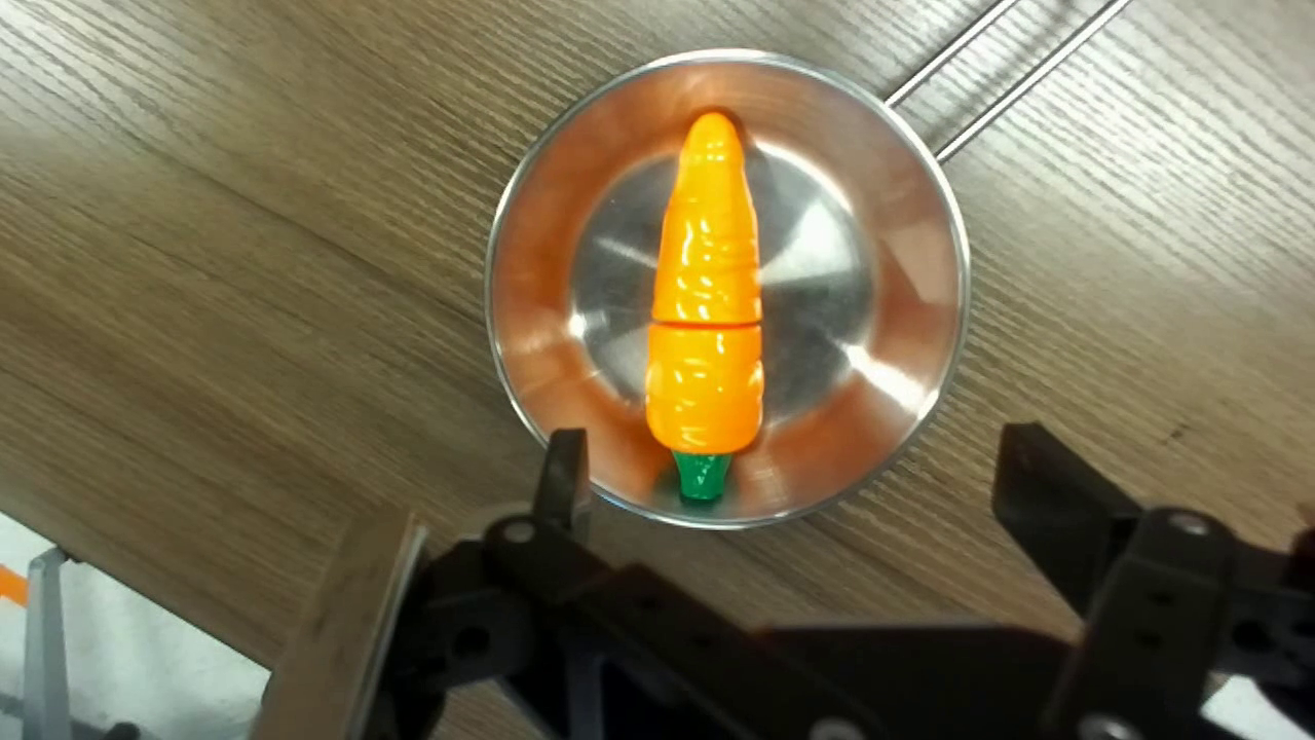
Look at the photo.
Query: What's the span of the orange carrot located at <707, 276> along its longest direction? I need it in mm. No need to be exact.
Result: 110 mm
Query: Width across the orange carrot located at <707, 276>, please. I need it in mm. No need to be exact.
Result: 30 mm
